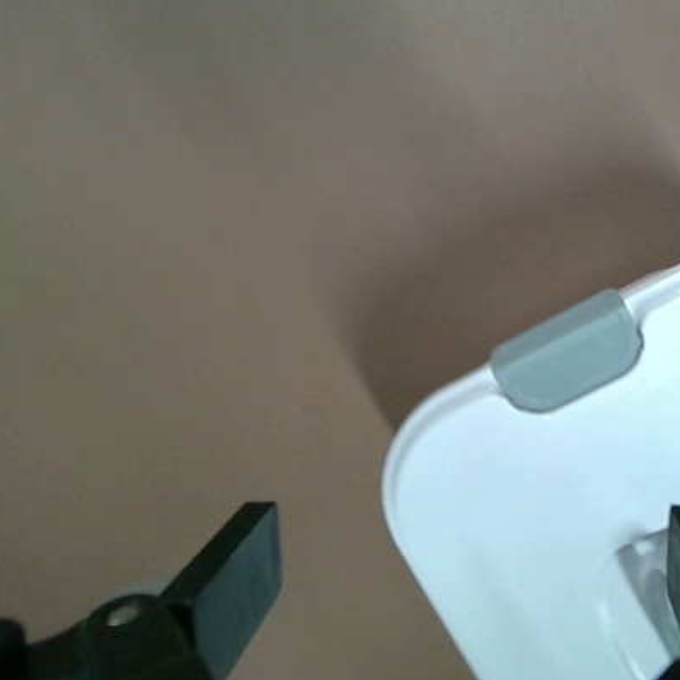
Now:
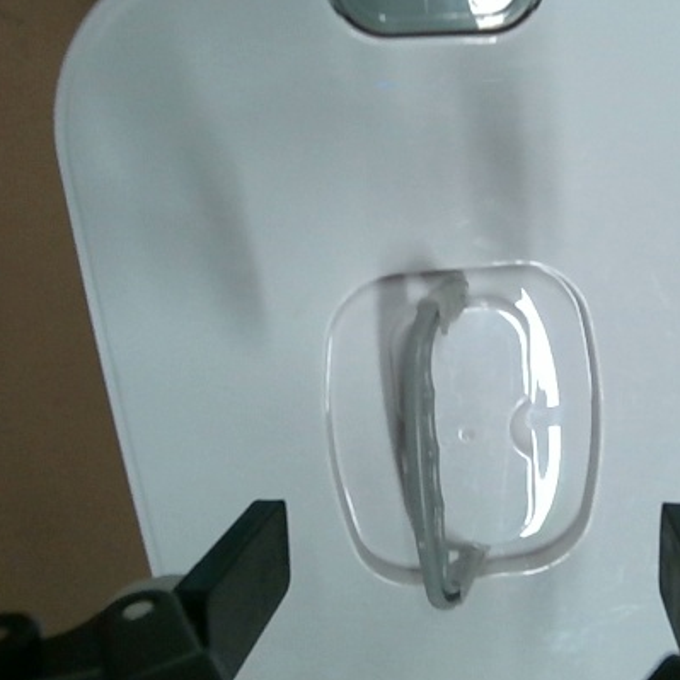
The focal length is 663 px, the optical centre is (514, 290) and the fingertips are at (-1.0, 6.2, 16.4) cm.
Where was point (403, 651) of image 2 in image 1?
out of view
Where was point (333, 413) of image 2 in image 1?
[617, 639]
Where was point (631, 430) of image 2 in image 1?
out of view
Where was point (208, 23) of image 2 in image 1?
[450, 448]
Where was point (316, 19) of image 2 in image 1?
[509, 419]
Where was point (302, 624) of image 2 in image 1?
out of view
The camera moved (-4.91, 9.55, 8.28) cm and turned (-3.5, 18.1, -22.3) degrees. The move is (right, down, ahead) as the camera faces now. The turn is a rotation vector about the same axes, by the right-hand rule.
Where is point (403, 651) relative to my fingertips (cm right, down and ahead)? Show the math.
In image 1: out of view, so can't triangulate
Depth by eye ~ 27.0 cm
Right of the camera ~ -4.6 cm
Down from the camera ~ 14.9 cm
From the fingertips = (right, down, depth) - fingertips = (-4.6, 14.9, 27.0) - (-1.0, 6.2, 16.4) = (-3.6, 8.7, 10.6) cm
Is that point where the fingertips would close? no
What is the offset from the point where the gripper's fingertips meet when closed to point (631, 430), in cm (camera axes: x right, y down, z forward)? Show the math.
In image 1: out of view, so can't triangulate
Depth by eye ~ 25.5 cm
Right of the camera = (x - centre x) * depth / focal length = (631 - 514) * 25.5 / 663 = 4.5 cm
Down from the camera = (y - centre y) * depth / focal length = (430 - 290) * 25.5 / 663 = 5.4 cm
From the fingertips = (right, down, depth) - fingertips = (4.5, 5.4, 25.5) - (-1.0, 6.2, 16.4) = (5.5, -0.8, 9.1) cm
Is that point where the fingertips would close? no
